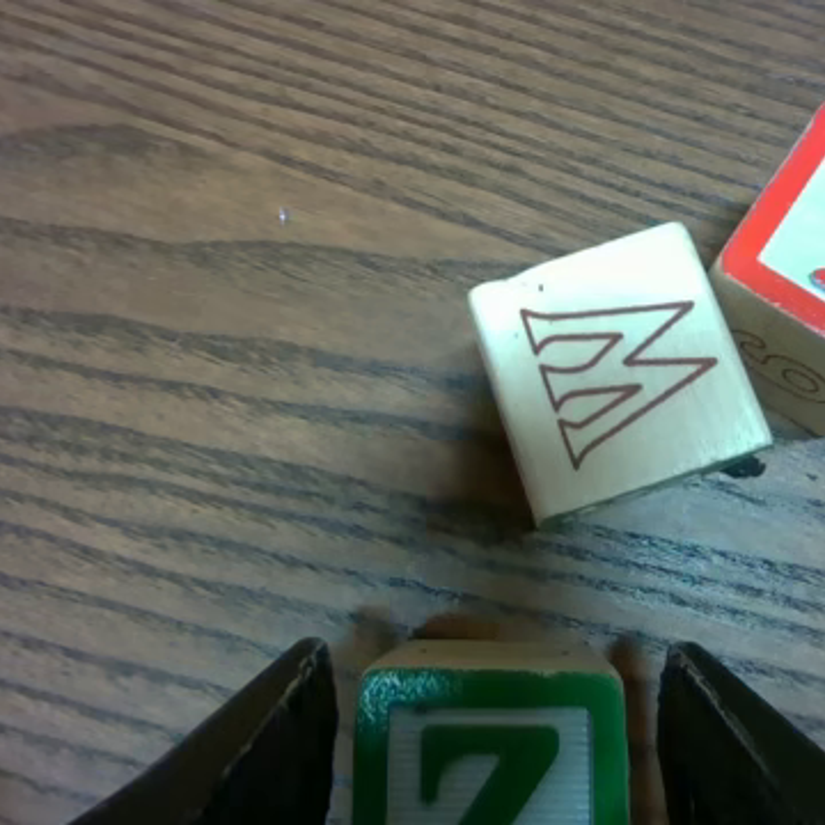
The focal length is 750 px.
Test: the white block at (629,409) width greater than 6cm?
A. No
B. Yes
A
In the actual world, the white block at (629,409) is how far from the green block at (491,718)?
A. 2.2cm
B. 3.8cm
B
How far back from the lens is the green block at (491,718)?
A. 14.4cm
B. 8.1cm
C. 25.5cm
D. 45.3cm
B
